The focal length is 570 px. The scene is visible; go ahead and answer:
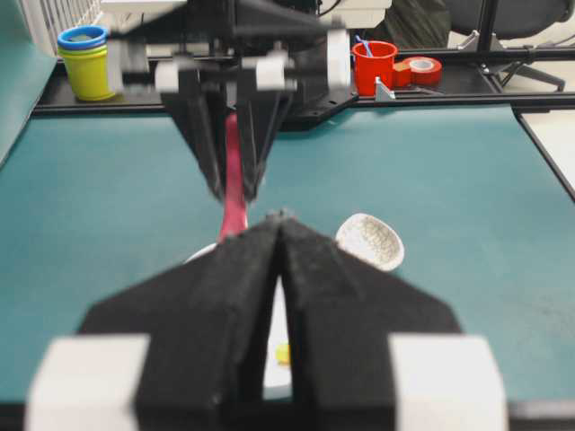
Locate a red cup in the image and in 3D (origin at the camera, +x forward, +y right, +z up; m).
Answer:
(374, 68), at (0.852, 0.144, 0.212)

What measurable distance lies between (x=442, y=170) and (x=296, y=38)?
0.41 meters

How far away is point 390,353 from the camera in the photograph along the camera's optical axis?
0.185 feet

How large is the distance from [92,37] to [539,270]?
698 millimetres

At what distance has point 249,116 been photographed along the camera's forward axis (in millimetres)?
307

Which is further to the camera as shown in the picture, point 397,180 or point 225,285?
point 397,180

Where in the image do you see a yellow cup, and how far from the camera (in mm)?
[85,68], 824 mm

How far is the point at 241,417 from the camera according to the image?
0.06 meters

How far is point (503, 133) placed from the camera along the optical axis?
0.75m

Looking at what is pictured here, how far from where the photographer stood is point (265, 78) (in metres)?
0.31

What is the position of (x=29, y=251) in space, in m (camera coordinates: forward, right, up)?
(0.587, -0.255, -0.042)

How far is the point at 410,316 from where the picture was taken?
6.3cm

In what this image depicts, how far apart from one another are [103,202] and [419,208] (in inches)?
13.92

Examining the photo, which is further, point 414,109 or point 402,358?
point 414,109

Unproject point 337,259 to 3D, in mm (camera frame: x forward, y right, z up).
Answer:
(84, 9, -7)

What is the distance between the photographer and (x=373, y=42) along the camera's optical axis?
0.92m

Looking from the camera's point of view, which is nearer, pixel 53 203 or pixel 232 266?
pixel 232 266

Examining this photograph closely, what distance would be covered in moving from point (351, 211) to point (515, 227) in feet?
0.56

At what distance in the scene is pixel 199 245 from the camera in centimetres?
58.7

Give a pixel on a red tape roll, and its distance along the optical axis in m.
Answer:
(420, 68), 0.900 m
